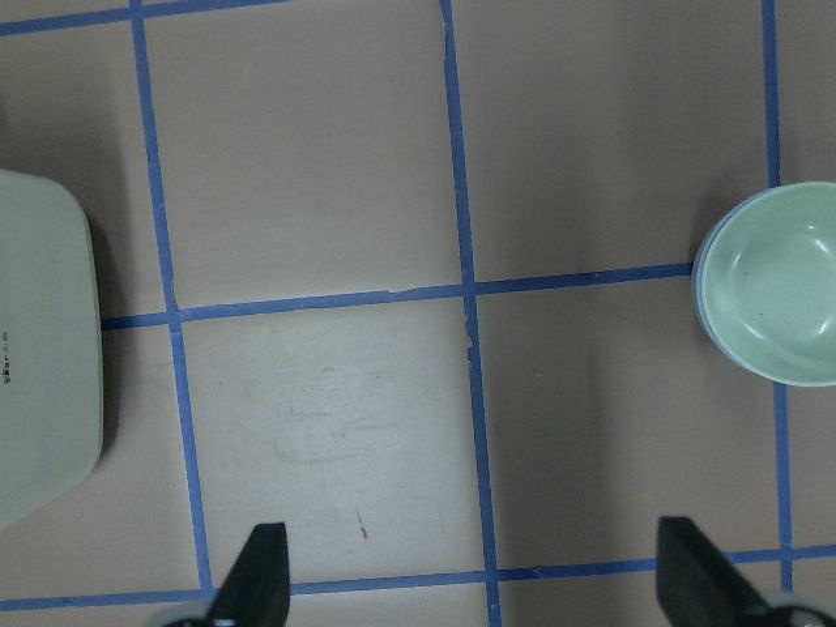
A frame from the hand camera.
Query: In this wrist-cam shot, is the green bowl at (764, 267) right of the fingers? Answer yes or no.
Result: yes
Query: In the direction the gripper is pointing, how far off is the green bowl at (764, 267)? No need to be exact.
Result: 12 in
